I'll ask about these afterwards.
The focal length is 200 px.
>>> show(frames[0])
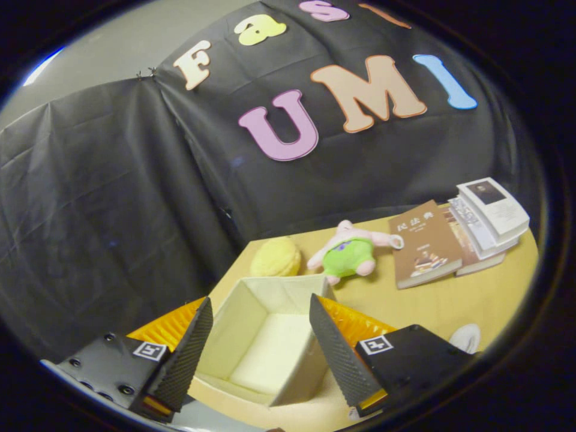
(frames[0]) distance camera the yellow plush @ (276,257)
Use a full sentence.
The range from the camera to the yellow plush @ (276,257) is 56.3 centimeters.
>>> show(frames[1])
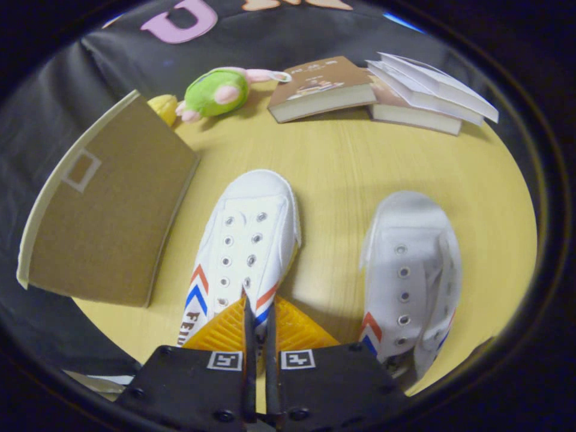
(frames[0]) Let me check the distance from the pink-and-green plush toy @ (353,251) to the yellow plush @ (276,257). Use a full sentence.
From the pink-and-green plush toy @ (353,251) to the yellow plush @ (276,257) it is 22.5 centimeters.
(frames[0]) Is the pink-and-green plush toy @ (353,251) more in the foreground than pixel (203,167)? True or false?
true
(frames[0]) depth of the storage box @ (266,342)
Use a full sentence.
The camera sees the storage box @ (266,342) at a depth of 36.3 centimeters.
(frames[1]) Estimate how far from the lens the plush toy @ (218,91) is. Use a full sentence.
The z-distance from the camera to the plush toy @ (218,91) is 26.5 centimeters.
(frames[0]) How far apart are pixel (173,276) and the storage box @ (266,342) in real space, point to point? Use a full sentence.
From pixel (173,276) to the storage box @ (266,342) it is 61.0 centimeters.
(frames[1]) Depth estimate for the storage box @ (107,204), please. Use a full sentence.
Along the camera's viewing axis, the storage box @ (107,204) is 14.1 centimeters out.
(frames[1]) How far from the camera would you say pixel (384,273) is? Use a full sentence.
The camera is separated from pixel (384,273) by 12.4 centimeters.
